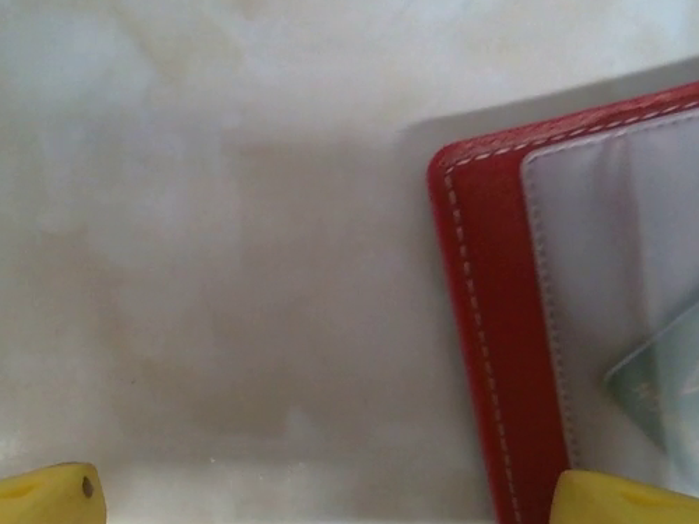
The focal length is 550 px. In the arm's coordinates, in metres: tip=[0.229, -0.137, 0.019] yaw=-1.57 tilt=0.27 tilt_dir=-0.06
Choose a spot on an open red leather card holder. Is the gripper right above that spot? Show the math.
Open red leather card holder: at (480, 302)
Where the gripper would land: (327, 464)
Offset right in the picture ≈ 0.026 m
Offset up in the picture ≈ 0.032 m
Picture right, in the arm's axes = (cos(yaw), sin(yaw)) = (cos(-1.57), sin(-1.57)) = (0.001, -1.000)
Picture up, in the arm's axes = (-sin(yaw), cos(yaw)) = (1.000, 0.001)
Move = offset right · picture right + offset up · picture up = 0.026 · (0.001, -1.000) + 0.032 · (1.000, 0.001) = (0.032, -0.026) m
Goal = tip + move = (0.229, -0.137) + (0.032, -0.026) = (0.261, -0.163) m
Length of the move = √(0.032² + (-0.026)²) = 0.041 m
Lined up (within 0.02 m)? 0.041 ≥ 0.02, so no
